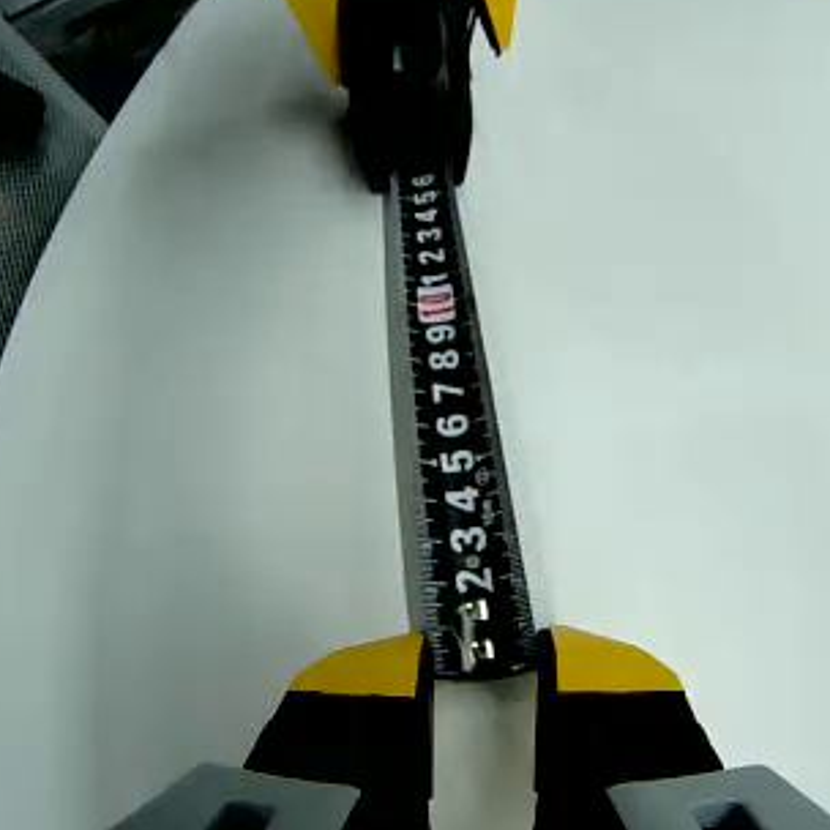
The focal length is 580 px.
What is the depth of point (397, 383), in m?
0.161
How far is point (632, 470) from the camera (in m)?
0.147
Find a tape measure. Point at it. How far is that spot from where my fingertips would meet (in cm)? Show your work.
Where the fingertips would meet: pixel (505, 612), depth ≈ 12.5 cm
Tape measure: pixel (476, 621), depth ≈ 11.7 cm
Ahead = object depth - fingertip depth = 11.7 - 12.5 = -0.8 cm
Right of the fingertips ≈ -0.7 cm
Down from the fingertips ≈ -0.2 cm
Straight-line distance = sqrt(ahead^2 + right^2 + down^2) = sqrt((-0.8)^2 + (-0.7)^2 + (-0.2)^2) = 1.1 cm
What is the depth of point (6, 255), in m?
0.207
